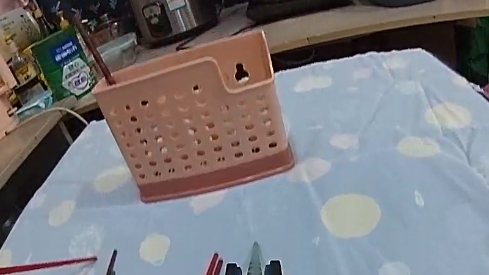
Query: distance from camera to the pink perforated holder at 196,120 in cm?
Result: 37.7 cm
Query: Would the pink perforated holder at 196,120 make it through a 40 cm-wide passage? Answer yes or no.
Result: yes
